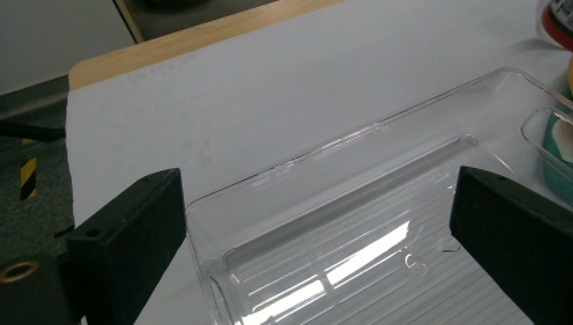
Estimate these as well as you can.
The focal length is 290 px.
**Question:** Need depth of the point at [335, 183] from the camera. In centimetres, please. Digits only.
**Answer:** 25.5

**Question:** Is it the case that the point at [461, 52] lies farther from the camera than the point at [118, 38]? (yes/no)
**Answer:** no

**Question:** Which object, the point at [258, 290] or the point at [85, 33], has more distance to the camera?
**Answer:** point at [85, 33]

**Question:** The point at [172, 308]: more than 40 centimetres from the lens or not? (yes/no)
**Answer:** no

